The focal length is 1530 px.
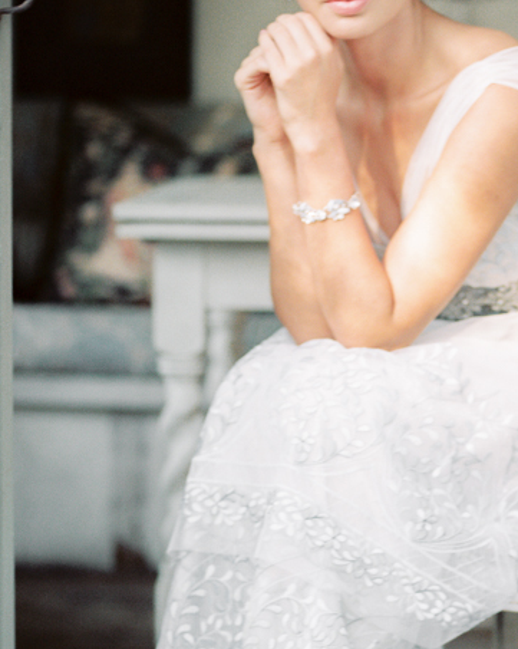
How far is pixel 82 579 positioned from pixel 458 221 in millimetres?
2206

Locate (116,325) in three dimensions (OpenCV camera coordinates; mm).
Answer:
(-355, 2, 3880)

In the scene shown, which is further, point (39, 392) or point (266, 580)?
point (39, 392)

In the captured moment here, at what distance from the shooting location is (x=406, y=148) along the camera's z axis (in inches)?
86.9

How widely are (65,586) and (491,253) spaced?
6.58 feet

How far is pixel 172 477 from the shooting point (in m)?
2.72

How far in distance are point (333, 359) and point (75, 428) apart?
2031 millimetres

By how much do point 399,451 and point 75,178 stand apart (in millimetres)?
2540

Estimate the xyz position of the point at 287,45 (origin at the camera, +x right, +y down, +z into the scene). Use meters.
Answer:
(0.04, -0.36, 1.98)

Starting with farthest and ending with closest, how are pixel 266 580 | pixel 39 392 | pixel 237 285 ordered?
pixel 39 392 → pixel 237 285 → pixel 266 580

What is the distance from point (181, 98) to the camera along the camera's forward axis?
4655 millimetres

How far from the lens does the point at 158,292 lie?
8.91ft

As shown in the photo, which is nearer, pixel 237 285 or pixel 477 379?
pixel 477 379

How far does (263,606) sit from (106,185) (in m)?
2.54

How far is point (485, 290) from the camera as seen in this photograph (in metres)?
2.18

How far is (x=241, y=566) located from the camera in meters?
1.93

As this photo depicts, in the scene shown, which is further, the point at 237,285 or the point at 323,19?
the point at 237,285

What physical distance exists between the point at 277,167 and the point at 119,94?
2664mm

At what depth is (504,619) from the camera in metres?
2.44

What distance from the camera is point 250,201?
274 centimetres

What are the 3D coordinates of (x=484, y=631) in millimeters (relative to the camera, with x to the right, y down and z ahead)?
(522, 712, 3515)

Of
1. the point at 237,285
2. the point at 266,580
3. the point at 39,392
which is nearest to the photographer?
the point at 266,580

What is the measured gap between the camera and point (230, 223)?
2.65 metres
